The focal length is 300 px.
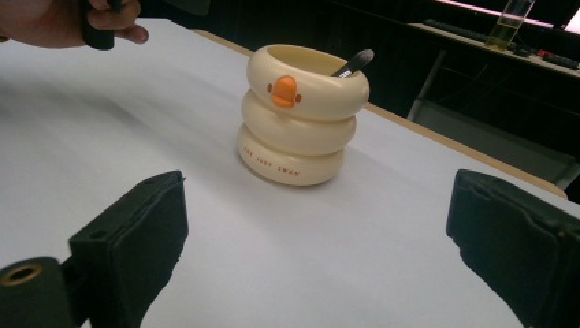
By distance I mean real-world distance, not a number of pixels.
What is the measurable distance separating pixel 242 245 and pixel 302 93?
0.111m

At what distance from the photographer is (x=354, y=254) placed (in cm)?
21.3

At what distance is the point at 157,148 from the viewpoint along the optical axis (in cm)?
26.5

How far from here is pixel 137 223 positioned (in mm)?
64

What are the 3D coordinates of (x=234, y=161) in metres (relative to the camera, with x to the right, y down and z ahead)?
(-0.050, -0.002, 0.273)

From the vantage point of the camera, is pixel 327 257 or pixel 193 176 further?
pixel 193 176

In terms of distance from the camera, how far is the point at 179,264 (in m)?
0.175

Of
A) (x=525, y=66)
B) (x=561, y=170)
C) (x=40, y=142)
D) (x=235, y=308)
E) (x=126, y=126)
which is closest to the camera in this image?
(x=235, y=308)

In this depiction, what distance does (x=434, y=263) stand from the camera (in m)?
0.224

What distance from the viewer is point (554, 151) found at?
1.444m

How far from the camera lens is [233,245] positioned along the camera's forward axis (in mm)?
196

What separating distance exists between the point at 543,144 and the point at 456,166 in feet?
4.936

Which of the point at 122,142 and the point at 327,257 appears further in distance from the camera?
the point at 122,142

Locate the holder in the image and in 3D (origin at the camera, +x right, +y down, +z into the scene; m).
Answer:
(301, 114), at (0.009, -0.036, 0.218)

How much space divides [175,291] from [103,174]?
0.116 meters

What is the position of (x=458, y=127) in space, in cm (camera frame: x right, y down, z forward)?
(93.0, -19.8, 162.4)

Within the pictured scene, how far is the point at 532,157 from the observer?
150.1cm

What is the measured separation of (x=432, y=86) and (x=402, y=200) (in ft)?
5.062
